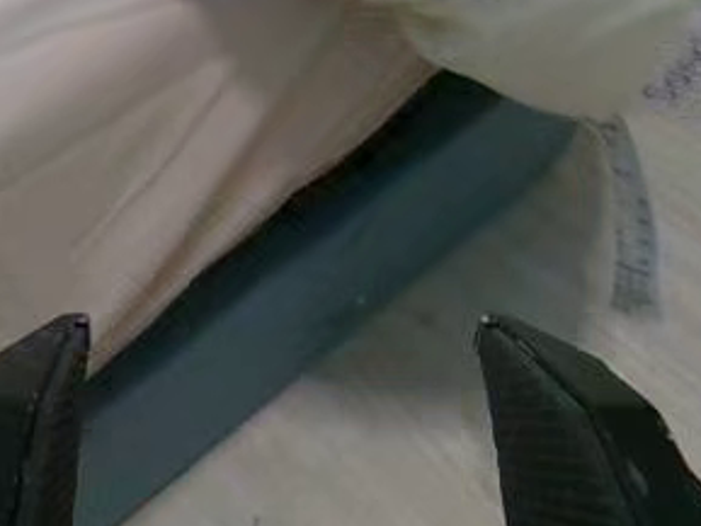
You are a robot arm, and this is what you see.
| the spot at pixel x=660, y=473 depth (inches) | 3.4 |
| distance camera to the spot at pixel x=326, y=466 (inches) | 26.4 |
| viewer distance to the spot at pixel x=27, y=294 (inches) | 13.7 |
